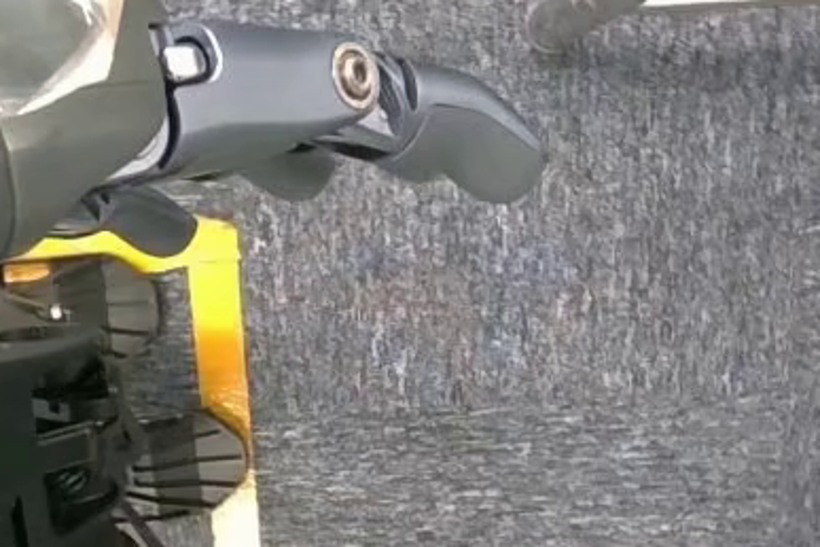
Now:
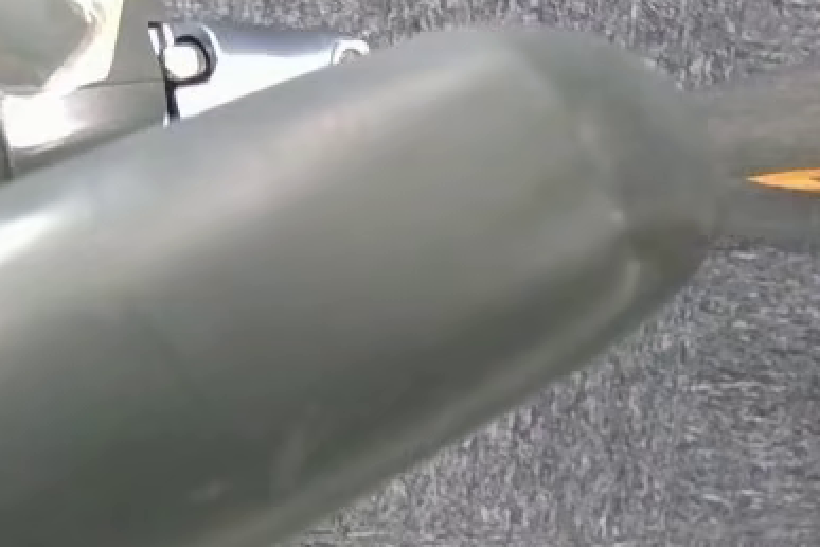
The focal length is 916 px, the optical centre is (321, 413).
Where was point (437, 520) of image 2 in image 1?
[560, 390]
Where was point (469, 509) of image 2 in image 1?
[591, 376]
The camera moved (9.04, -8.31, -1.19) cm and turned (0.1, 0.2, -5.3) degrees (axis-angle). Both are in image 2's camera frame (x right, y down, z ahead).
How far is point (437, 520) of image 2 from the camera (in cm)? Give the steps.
Match in image 1: (560, 390)
Lens distortion: small
Without the rotation = (560, 390) rotated by (-0.1, -0.2, 5.3) degrees = (558, 414)
Parallax in x = 558 − 437 = 121 px
Pixels from centre = 558 − 321 = 237 px
Depth = (focal length × move right − pixels from centre × move ahead) / parallax = (916 × 9.04 − 237 × (-1.19)) / 121 = (8280.64 − (-282.03)) / 121 = 8562.67 / 121 = 70.8 cm
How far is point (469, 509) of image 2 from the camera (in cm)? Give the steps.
Match in image 1: (591, 376)
Lens distortion: small
Without the rotation = (591, 376) rotated by (-0.1, -0.2, 5.3) degrees = (590, 403)
Parallax in x = 590 − 469 = 121 px
Pixels from centre = 590 − 321 = 269 px
Depth = (focal length × move right − pixels from centre × move ahead) / parallax = (916 × 9.04 − 269 × (-1.19)) / 121 = (8280.64 − (-320.11)) / 121 = 8600.75 / 121 = 71.1 cm
